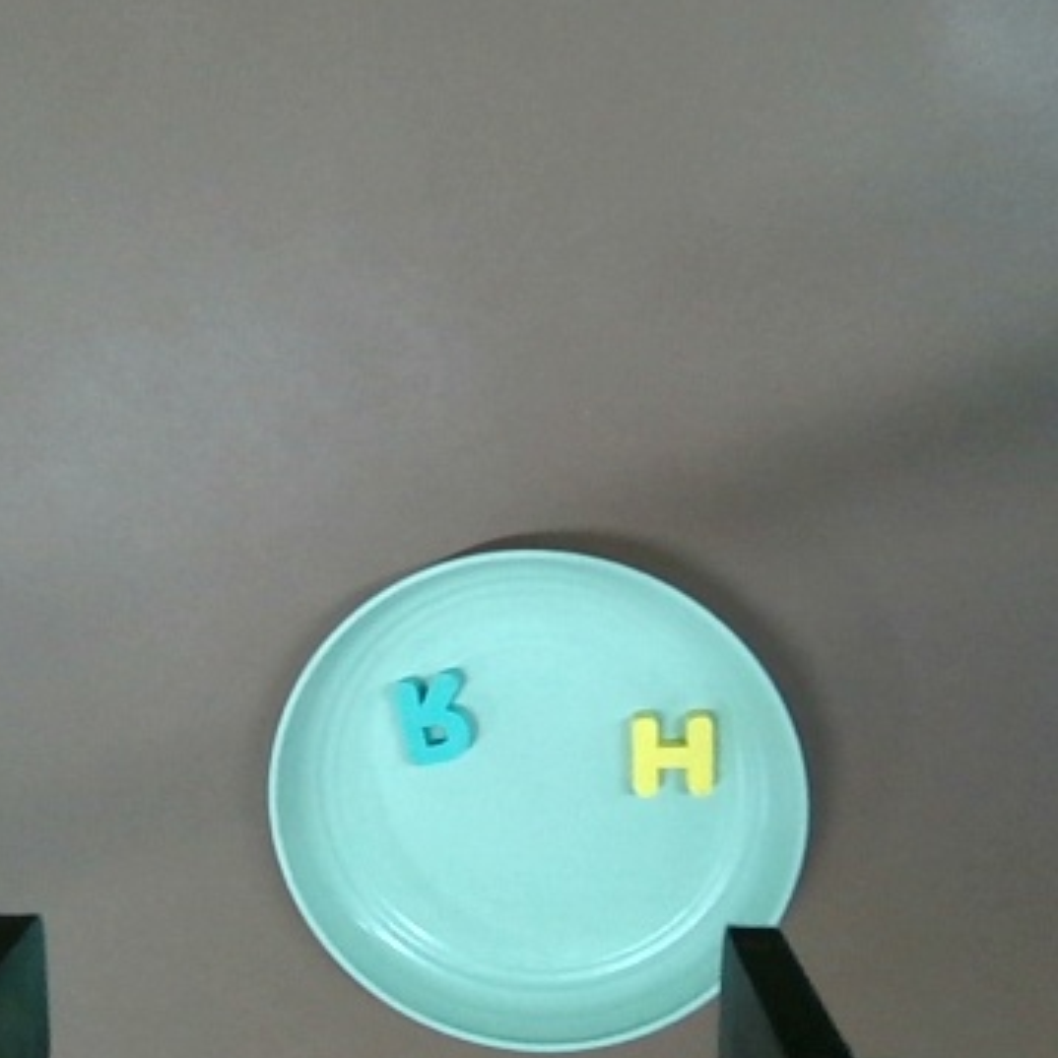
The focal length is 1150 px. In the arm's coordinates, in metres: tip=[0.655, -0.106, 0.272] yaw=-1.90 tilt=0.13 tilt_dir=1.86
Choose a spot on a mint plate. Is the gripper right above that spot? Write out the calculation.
Mint plate: at (509, 923)
Spot straight below the gripper: (508, 599)
Gap right in the image ≈ -0.002 m
Gap up in the image ≈ -0.135 m
Image right, in the arm's axes = (cos(yaw), sin(yaw)) = (cos(-1.90), sin(-1.90)) = (-0.323, -0.946)
Image up, in the arm's axes = (-sin(yaw), cos(yaw)) = (0.946, -0.323)
Move = gap right × image right + gap up × image up = -0.002 × (-0.323, -0.946) + (-0.135) × (0.946, -0.323) = (-0.127, 0.045) m
Goal = tip + move = (0.655, -0.106) + (-0.127, 0.045) = (0.528, -0.061) m
Length of the move = √((-0.127)² + 0.045²) = 0.135 m
Lined up (within 0.02 m)? 0.135 ≥ 0.02, so no
